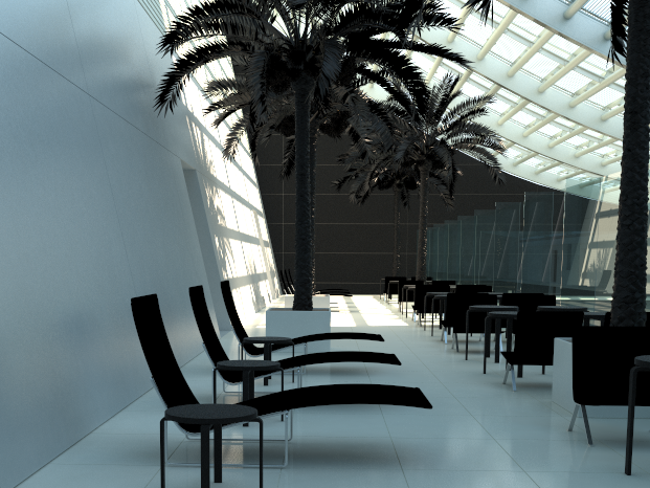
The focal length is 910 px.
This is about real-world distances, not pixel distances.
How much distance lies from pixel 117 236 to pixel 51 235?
8.06ft

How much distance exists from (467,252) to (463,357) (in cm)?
1204

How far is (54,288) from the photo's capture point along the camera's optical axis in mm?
7249

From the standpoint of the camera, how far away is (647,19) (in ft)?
29.1

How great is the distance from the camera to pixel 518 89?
26631 millimetres

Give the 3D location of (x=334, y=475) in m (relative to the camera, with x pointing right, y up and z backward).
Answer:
(0.07, -1.52, -5.87)

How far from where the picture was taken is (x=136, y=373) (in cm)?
932

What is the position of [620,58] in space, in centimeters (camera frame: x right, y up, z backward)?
(623, 385, -2055)

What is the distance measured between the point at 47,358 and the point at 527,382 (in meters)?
6.08

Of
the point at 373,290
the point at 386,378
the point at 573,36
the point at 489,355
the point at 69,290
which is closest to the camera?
the point at 69,290

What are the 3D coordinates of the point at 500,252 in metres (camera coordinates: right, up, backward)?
(3.70, -0.22, -19.67)

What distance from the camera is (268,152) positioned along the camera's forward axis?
39340 millimetres

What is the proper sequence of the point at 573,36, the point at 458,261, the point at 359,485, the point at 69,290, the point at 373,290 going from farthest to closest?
1. the point at 373,290
2. the point at 458,261
3. the point at 573,36
4. the point at 69,290
5. the point at 359,485

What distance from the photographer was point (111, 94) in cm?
1155

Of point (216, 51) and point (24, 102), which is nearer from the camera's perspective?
point (24, 102)

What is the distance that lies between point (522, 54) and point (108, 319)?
18840mm

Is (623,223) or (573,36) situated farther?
(573,36)

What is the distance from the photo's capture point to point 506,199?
1546 inches

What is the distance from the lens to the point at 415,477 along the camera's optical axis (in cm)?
587

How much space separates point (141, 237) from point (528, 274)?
812 centimetres

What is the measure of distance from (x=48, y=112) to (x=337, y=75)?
6722 millimetres

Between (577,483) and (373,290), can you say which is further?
(373,290)

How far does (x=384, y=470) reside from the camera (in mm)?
6040
